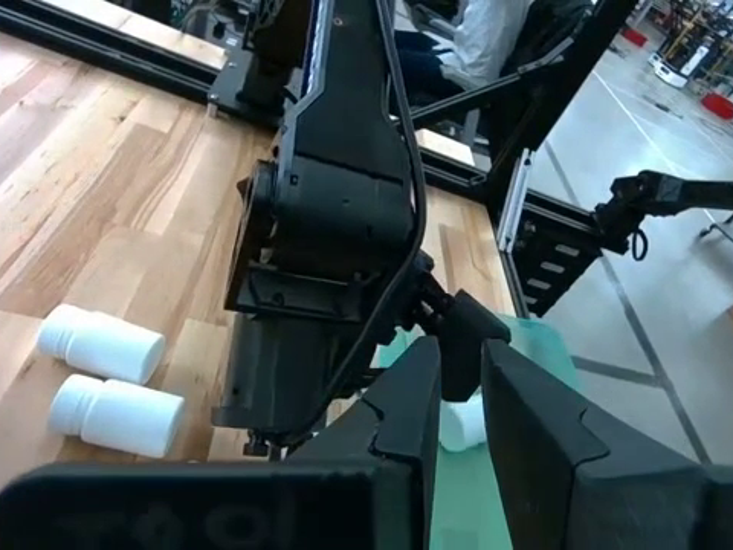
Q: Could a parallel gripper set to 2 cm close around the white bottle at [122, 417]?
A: Nope.
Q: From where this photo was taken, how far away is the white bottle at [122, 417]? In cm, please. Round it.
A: Roughly 31 cm.
